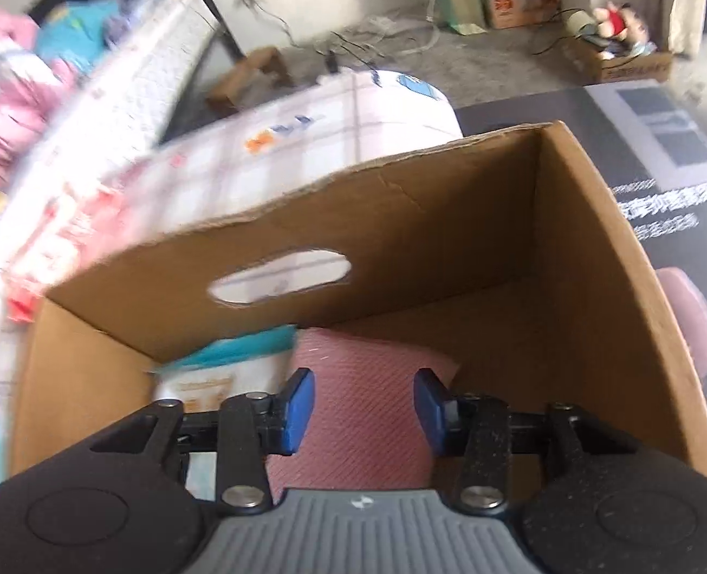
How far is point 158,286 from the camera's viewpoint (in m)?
0.191

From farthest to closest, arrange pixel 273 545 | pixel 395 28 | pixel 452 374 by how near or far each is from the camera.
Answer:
pixel 395 28 → pixel 452 374 → pixel 273 545

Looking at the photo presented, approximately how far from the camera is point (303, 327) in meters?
0.233

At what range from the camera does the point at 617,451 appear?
0.065m

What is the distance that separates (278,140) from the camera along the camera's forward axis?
401mm

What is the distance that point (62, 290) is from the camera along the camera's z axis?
0.593 feet

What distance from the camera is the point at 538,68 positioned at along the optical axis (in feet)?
3.486

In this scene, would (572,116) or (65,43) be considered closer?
(572,116)

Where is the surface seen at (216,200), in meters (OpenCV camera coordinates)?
(-0.137, -0.086, 0.384)

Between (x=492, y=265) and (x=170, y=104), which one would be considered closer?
(x=492, y=265)

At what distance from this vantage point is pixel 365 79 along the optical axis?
16.23 inches

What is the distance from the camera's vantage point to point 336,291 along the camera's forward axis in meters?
0.212

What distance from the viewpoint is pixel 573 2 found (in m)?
0.992

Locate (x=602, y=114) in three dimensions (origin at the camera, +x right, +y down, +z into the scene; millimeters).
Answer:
(280, -197, 366)

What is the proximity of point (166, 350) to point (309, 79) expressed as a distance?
1.369 m

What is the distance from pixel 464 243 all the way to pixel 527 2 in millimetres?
1489

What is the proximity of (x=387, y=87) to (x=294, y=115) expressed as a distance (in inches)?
4.13

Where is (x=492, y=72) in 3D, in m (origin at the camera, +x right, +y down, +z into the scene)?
(0.435, -0.679, 1.103)

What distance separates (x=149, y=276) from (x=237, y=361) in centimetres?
7.5

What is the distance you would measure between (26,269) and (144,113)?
693 mm

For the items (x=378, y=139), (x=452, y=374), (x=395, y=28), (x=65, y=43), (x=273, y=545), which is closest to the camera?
(x=273, y=545)

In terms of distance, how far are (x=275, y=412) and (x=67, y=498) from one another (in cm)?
5.6

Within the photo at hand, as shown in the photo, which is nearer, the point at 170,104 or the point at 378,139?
the point at 378,139
